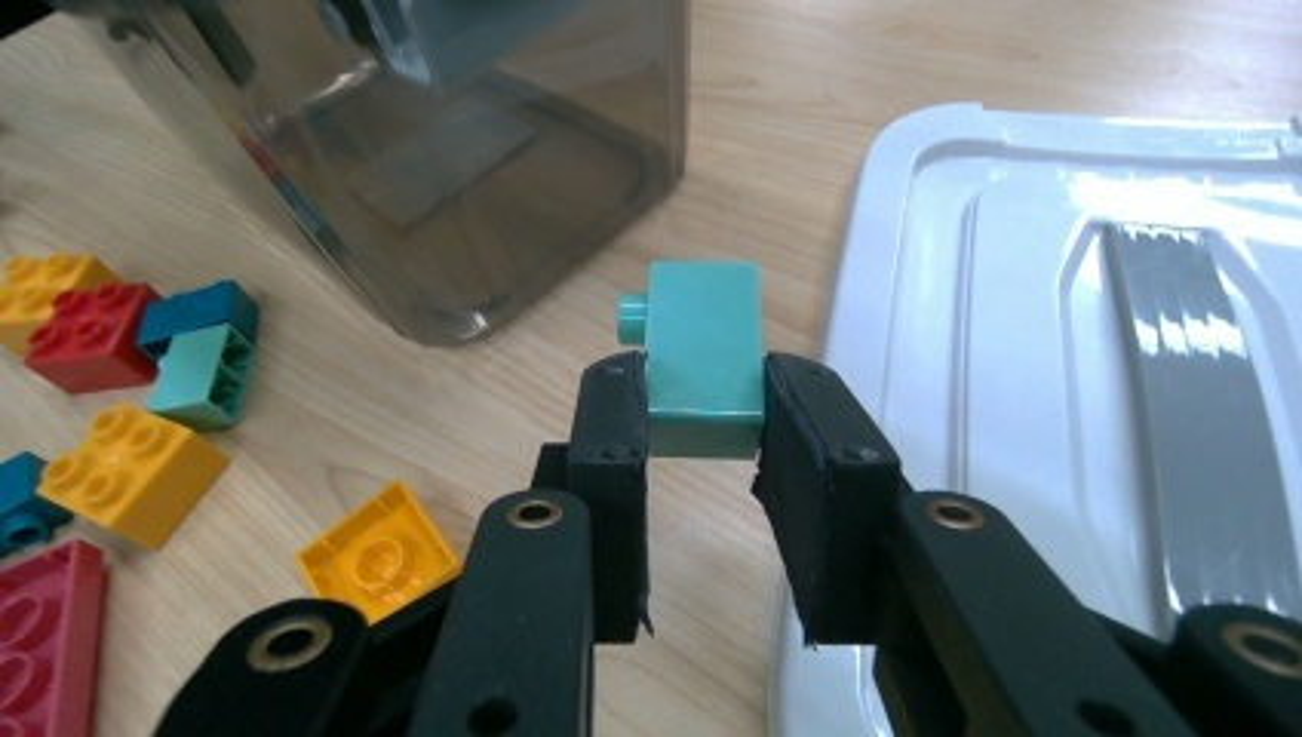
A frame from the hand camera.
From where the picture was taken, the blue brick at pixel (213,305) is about 22 centimetres away.
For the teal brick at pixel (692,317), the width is 2 centimetres.
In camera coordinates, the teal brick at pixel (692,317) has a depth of 11 centimetres.
